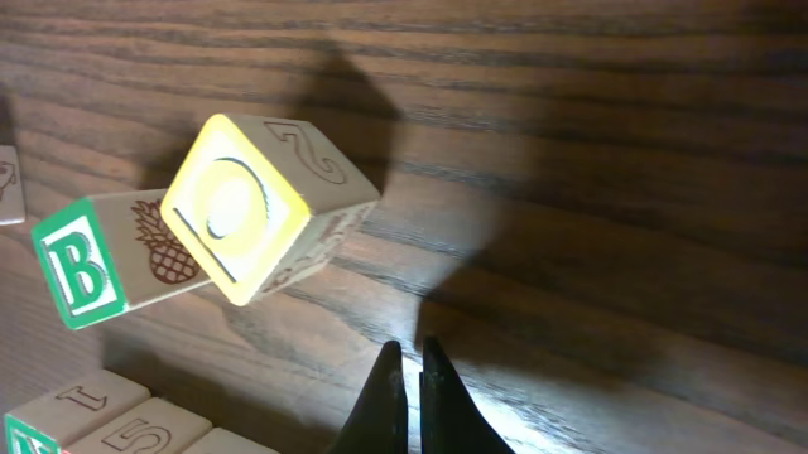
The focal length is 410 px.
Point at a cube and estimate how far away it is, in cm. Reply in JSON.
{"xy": [268, 201], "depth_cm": 7.7}
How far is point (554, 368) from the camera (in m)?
0.09
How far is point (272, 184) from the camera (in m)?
0.08
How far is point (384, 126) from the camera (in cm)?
9.8
